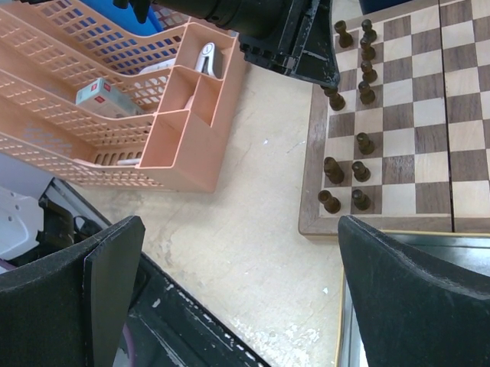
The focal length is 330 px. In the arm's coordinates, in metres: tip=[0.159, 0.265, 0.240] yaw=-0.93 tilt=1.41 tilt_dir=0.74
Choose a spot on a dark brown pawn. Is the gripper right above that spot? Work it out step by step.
Dark brown pawn: pixel (331, 202)
Where the gripper would land: (356, 293)
Gap right in the picture ≈ -0.007 m
Gap up in the picture ≈ 0.085 m
Picture right, in the arm's axes = (cos(yaw), sin(yaw)) = (cos(-0.93), sin(-0.93)) = (0.598, -0.802)
Picture up, in the arm's axes = (-sin(yaw), cos(yaw)) = (0.802, 0.598)
Move = gap right * picture right + gap up * picture up = -0.007 * (0.598, -0.802) + 0.085 * (0.802, 0.598) = (0.064, 0.056) m
New position = tip + move = (0.159, 0.265) + (0.064, 0.056) = (0.223, 0.321) m
Distance to move = sqrt(0.064^2 + 0.056^2) = 0.085 m
Lined up (within 0.02 m)? 0.085 >= 0.02, so no
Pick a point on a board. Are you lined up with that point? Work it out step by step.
Board: pixel (400, 120)
Where the gripper would land: (356, 293)
Gap right in the picture ≈ 0.074 m
Gap up in the picture ≈ 0.167 m
Picture right, in the arm's axes = (cos(yaw), sin(yaw)) = (cos(-0.93), sin(-0.93)) = (0.598, -0.802)
Picture up, in the arm's axes = (-sin(yaw), cos(yaw)) = (0.802, 0.598)
Move = gap right * picture right + gap up * picture up = 0.074 * (0.598, -0.802) + 0.167 * (0.802, 0.598) = (0.178, 0.041) m
New position = tip + move = (0.159, 0.265) + (0.178, 0.041) = (0.337, 0.306) m
Distance to move = sqrt(0.178^2 + 0.041^2) = 0.183 m
Lined up (within 0.02 m)? 0.183 >= 0.02, so no
